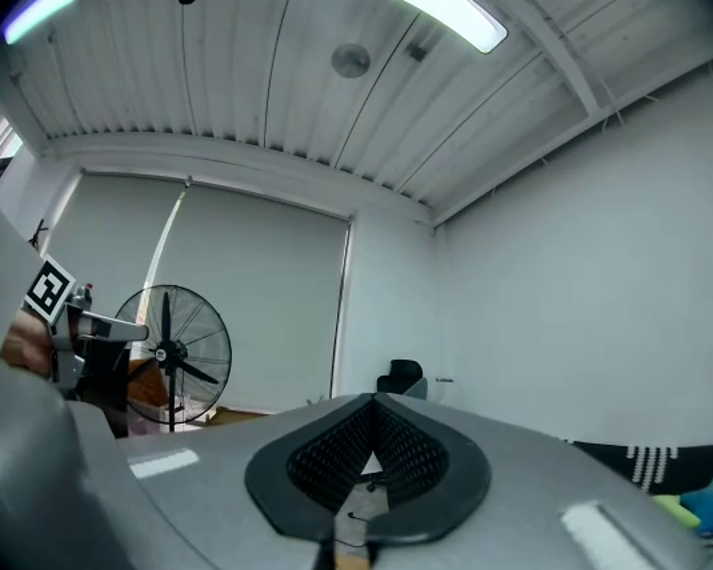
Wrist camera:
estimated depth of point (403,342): 1.77m
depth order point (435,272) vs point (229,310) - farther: Point (435,272)
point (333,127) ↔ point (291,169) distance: 0.54m
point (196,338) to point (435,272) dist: 2.18m
